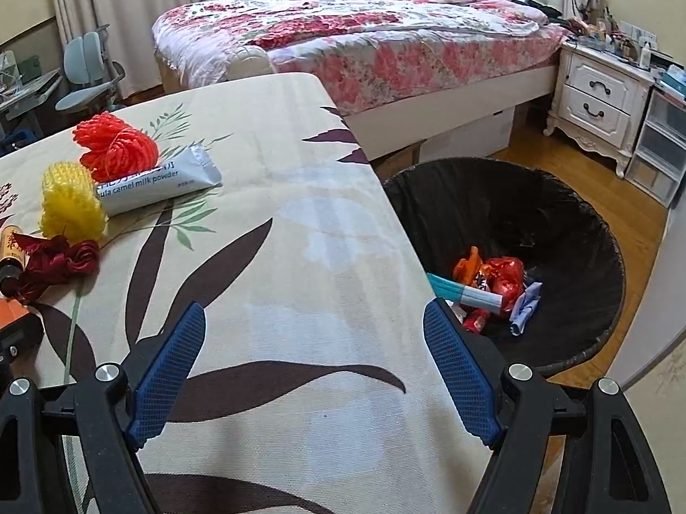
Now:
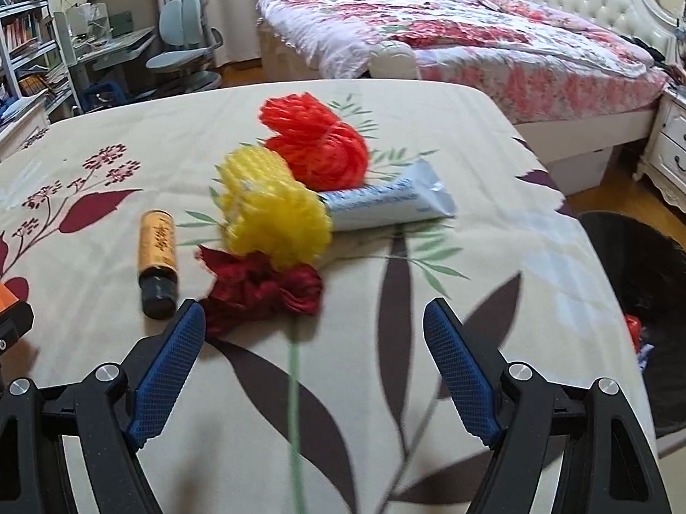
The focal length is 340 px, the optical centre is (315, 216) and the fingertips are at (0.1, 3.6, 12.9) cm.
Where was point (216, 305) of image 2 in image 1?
[27, 274]
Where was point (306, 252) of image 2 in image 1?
[93, 231]
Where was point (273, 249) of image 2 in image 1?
[65, 230]
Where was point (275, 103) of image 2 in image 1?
[82, 126]
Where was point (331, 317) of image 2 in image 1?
[104, 275]
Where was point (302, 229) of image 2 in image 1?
[80, 213]
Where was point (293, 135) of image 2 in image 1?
[93, 147]
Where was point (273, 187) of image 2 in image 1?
[52, 185]
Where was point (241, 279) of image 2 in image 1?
[38, 252]
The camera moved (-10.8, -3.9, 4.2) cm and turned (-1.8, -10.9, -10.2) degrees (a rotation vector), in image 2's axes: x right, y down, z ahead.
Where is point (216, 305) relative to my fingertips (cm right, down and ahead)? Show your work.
Match in image 1: (27, 274)
Lens distortion: too large to triangulate
Depth ≈ 14.4 cm
Right of the camera ≈ -4.5 cm
Down from the camera ≈ 4.0 cm
Offset = (right, down, depth) − fingertips = (-4.5, 4.0, 14.4) − (0.1, 3.6, 12.9) = (-4.6, 0.4, 1.5) cm
Would the fingertips close on that exact spot? maybe
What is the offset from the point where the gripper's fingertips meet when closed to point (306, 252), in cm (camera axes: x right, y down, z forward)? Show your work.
Match in image 1: (93, 231)
Lens distortion: too large to triangulate
Depth ≈ 17.3 cm
Right of the camera = (x − centre x) × depth / focal length = (306 − 315) × 17.3 / 340 = -0.5 cm
Down from the camera = (y − centre y) × depth / focal length = (252 − 216) × 17.3 / 340 = 1.8 cm
Offset = (right, down, depth) − fingertips = (-0.5, 1.8, 17.3) − (0.1, 3.6, 12.9) = (-0.6, -1.8, 4.4) cm
Would the fingertips close on that exact spot? no
